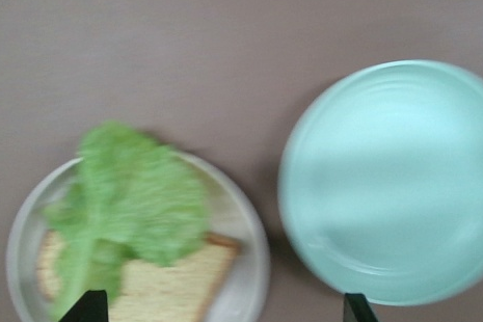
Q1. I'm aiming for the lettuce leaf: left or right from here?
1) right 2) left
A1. 2) left

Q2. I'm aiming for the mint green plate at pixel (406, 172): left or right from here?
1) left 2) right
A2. 2) right

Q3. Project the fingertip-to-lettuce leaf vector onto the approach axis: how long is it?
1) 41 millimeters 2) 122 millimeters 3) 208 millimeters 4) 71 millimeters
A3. 2) 122 millimeters

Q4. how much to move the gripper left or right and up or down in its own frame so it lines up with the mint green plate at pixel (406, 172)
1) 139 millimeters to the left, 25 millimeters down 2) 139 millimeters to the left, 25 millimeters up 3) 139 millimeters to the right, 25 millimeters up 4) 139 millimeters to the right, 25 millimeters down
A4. 3) 139 millimeters to the right, 25 millimeters up

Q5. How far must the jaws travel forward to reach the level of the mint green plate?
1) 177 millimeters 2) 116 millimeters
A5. 1) 177 millimeters

